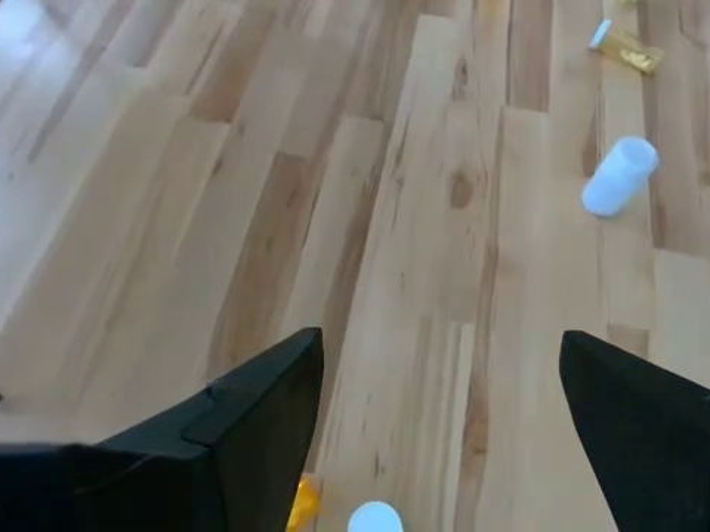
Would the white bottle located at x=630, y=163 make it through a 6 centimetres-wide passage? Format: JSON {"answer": true}
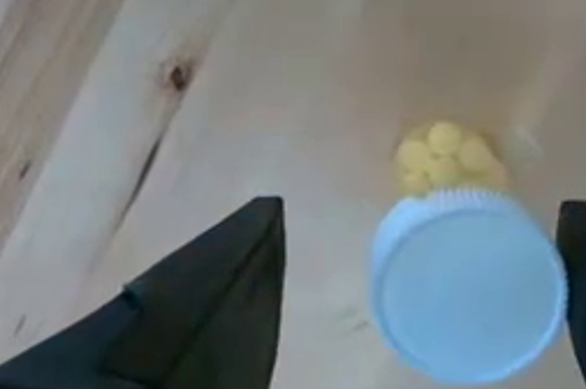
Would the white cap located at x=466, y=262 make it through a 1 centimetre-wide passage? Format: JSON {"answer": false}
